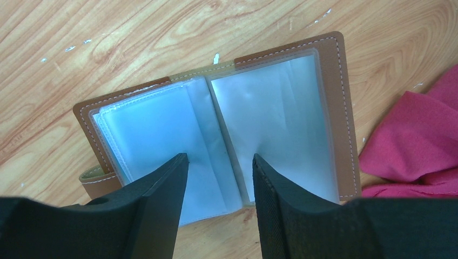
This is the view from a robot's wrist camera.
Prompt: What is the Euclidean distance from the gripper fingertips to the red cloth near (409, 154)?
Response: 124 mm.

